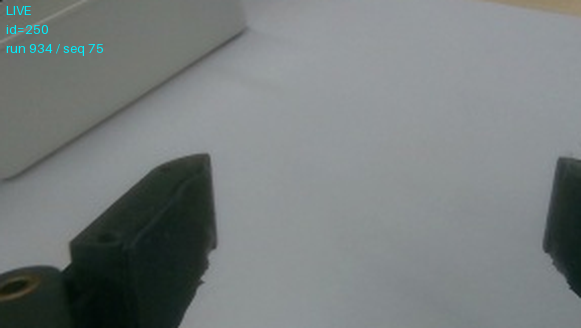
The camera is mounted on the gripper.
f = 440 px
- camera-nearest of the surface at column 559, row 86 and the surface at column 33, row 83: the surface at column 559, row 86
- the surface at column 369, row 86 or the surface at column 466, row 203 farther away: the surface at column 369, row 86
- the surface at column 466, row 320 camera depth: 20 centimetres
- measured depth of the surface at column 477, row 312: 20 centimetres
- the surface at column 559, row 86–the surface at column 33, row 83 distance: 38 centimetres
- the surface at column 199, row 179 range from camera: 9 centimetres
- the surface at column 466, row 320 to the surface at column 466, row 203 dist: 7 centimetres
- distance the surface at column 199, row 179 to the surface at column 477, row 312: 17 centimetres
